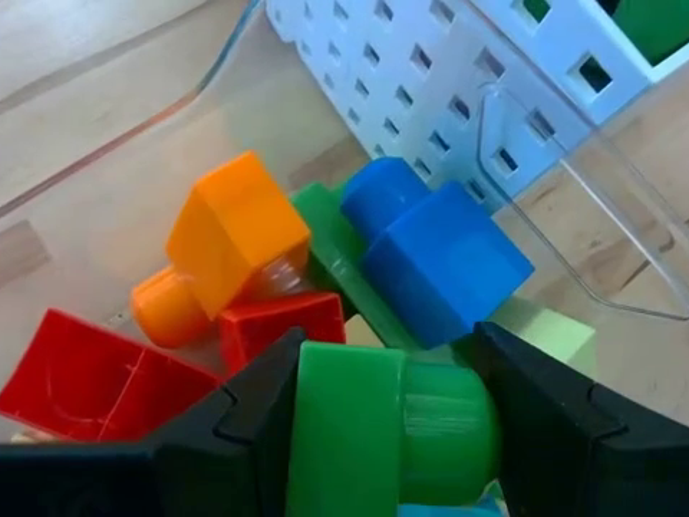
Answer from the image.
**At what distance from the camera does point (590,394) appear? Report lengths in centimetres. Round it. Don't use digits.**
seven centimetres

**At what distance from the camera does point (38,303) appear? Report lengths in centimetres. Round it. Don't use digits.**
eighteen centimetres

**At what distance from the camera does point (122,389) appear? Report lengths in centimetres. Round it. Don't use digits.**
thirteen centimetres

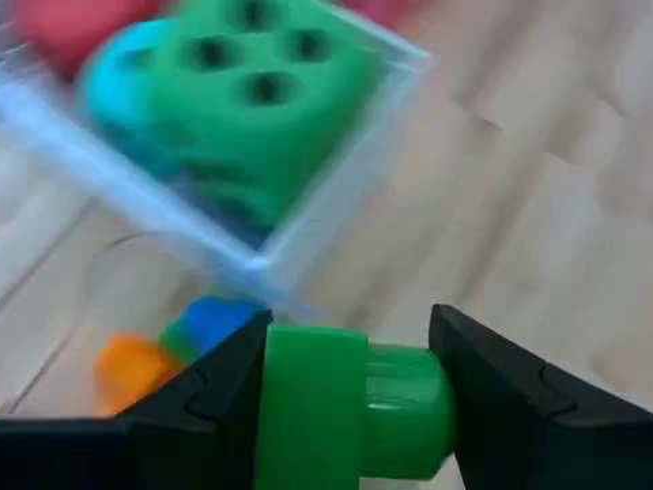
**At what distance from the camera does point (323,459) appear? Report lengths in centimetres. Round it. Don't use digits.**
seven centimetres

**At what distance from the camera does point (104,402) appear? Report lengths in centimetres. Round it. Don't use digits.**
twenty-three centimetres

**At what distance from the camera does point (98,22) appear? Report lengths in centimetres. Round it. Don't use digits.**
twenty-seven centimetres

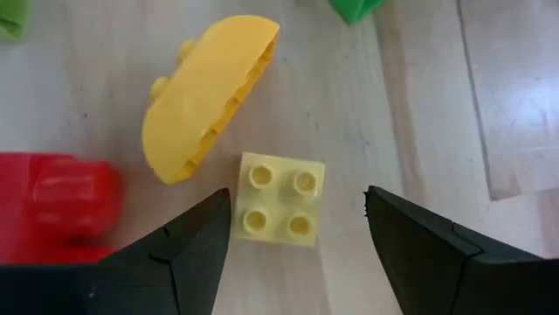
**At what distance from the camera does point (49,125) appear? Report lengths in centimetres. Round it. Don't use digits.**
eleven centimetres

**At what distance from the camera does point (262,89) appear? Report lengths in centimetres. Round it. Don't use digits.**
thirteen centimetres

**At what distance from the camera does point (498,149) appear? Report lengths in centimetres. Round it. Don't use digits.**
fourteen centimetres

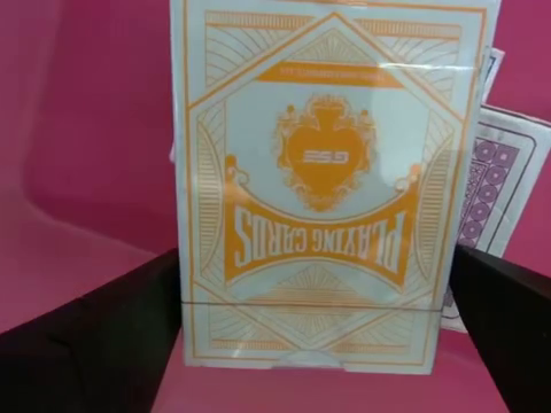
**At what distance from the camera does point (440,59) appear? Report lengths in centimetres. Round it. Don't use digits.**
eight centimetres

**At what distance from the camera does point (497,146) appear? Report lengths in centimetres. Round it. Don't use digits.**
ten centimetres

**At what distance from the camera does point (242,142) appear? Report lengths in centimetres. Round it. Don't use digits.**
eight centimetres

